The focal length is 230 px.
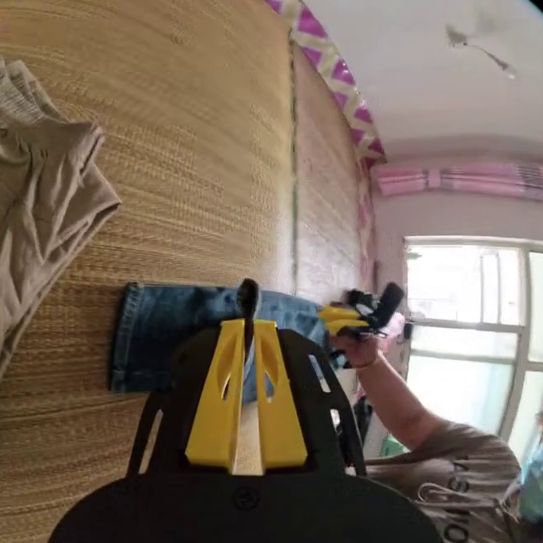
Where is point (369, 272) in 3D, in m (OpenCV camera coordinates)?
(0.824, -0.011, 1.890)

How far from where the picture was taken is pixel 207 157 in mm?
448

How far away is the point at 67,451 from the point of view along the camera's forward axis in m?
0.170

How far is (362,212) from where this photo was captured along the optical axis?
1.760 m

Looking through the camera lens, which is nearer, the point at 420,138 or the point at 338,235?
the point at 338,235

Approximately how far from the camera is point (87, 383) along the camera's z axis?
0.223 m

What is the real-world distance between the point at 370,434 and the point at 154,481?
8.470 feet

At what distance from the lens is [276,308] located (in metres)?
0.603

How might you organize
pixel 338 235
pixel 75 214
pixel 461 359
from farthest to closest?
pixel 461 359, pixel 338 235, pixel 75 214

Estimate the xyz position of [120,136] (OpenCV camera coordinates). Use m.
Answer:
(-0.225, -0.225, 0.293)

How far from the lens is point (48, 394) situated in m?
0.176

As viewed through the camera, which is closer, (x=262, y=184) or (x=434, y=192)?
(x=262, y=184)

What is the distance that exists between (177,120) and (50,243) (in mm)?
339

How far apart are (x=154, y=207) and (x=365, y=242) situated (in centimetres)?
171.4

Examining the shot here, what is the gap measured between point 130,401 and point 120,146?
39.1 cm

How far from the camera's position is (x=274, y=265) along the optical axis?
62.2cm

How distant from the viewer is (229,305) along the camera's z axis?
1.464 ft

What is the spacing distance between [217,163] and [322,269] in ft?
2.008

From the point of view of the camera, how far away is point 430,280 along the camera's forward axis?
6.475 feet

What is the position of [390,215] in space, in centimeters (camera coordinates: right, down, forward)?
(114.7, -57.4, 212.2)

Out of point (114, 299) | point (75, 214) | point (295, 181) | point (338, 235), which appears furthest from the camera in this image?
point (338, 235)

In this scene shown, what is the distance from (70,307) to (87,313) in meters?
0.025

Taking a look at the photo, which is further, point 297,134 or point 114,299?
point 297,134
